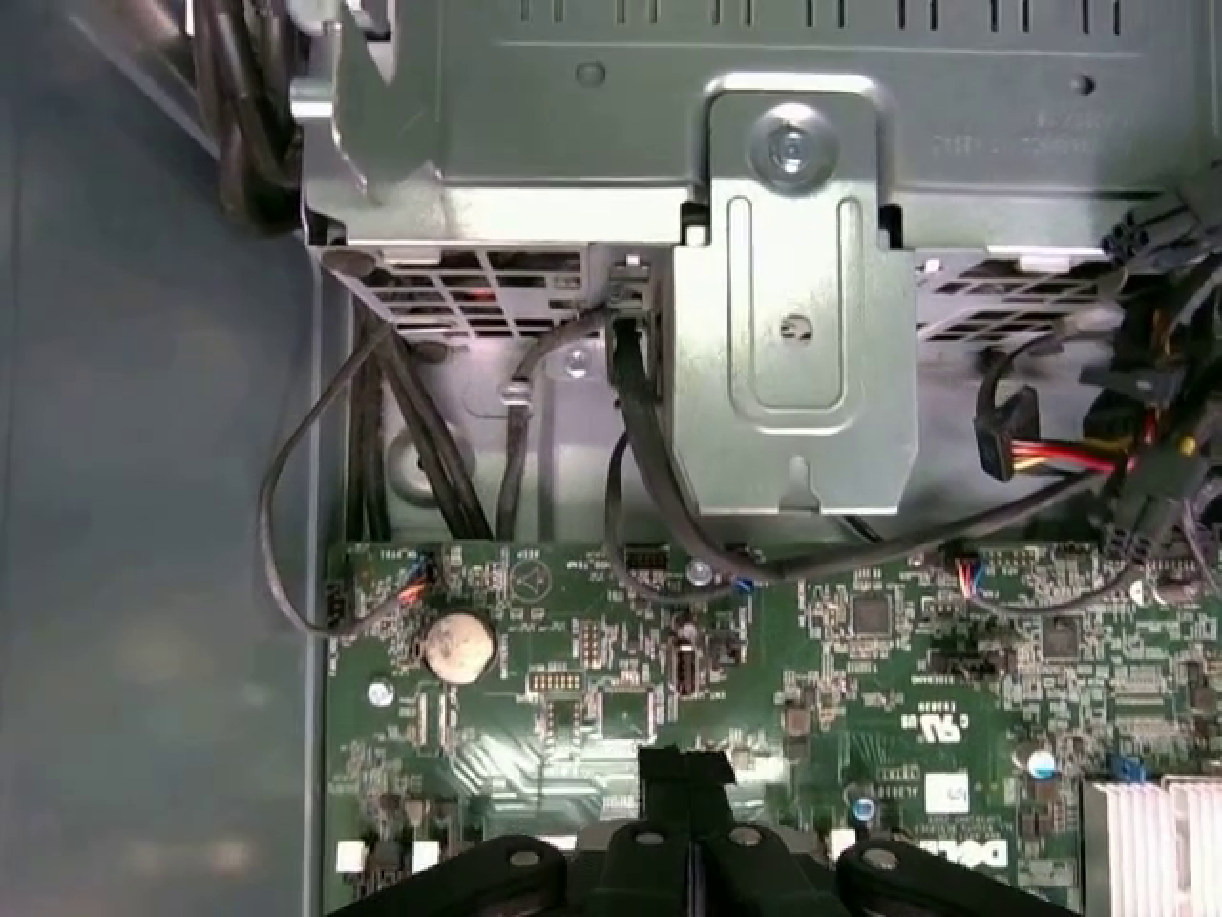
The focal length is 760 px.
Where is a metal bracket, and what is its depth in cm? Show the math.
Location: (791, 367)
Opposite edges: (791, 94), (791, 509)
Apparent span = 509 - 94 = 415 px
True span ≈ 8.2 cm
Distance = focal length × true span / apparent span = 760 × 8.2 / 415 = 15.0 cm
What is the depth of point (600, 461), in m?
0.241
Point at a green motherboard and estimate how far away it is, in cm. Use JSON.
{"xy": [871, 705], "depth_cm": 22.5}
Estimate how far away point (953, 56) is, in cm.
15.0
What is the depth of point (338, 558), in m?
0.222
